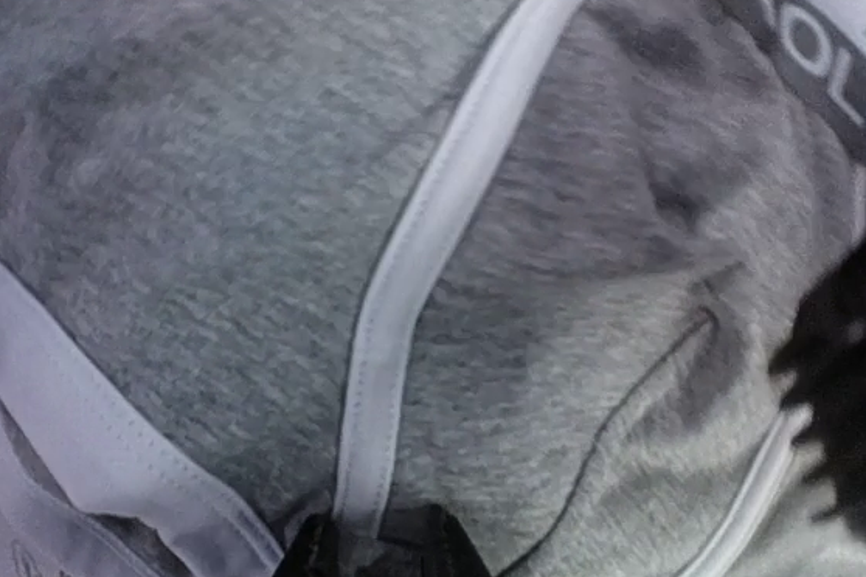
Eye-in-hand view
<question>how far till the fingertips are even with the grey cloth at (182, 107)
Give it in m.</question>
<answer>0.031 m.</answer>
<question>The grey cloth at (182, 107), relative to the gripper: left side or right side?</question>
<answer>Left.</answer>
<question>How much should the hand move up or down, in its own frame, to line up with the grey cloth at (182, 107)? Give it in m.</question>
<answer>0.075 m up.</answer>
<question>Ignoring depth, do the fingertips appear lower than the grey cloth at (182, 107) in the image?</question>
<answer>Yes.</answer>
